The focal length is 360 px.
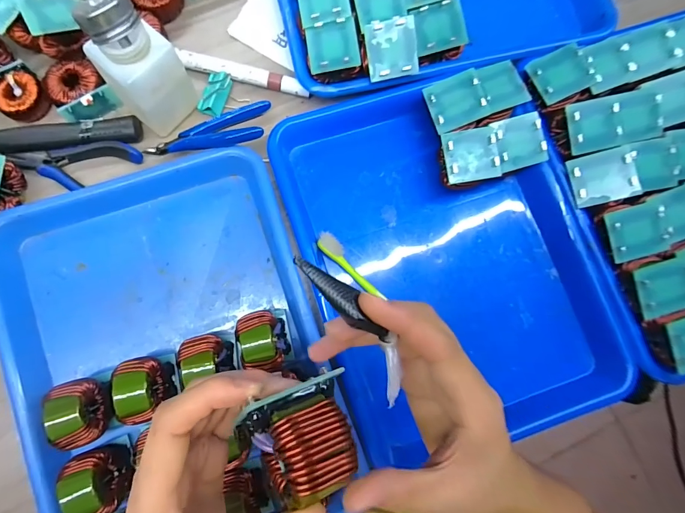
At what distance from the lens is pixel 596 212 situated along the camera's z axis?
0.35 metres

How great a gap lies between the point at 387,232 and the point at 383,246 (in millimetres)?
15

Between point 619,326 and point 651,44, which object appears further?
point 651,44

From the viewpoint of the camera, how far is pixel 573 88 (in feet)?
1.16

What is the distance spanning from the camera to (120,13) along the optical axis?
0.804ft

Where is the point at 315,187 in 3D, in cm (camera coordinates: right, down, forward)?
(-2.8, -6.8, 34.9)

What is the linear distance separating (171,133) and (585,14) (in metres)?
0.44

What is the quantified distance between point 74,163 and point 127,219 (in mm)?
81

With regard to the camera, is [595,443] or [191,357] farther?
[595,443]

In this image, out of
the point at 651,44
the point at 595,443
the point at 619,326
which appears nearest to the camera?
the point at 619,326

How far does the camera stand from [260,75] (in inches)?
13.79

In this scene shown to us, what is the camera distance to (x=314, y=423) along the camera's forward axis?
148mm

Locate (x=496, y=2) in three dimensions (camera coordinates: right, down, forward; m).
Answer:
(0.169, -0.284, 0.418)

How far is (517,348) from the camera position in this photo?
1.151 feet

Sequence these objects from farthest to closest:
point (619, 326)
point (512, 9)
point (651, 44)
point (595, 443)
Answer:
point (595, 443) → point (512, 9) → point (651, 44) → point (619, 326)

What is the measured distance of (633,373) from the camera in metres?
0.33

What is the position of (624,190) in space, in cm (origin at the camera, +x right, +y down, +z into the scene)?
(24.7, -5.8, 33.7)

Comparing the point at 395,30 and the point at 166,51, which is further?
the point at 395,30

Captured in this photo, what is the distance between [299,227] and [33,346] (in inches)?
9.77

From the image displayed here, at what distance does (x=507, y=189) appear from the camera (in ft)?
1.24

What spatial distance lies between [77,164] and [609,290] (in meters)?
0.51

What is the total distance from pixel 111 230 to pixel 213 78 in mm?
178

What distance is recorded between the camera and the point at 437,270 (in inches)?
13.84
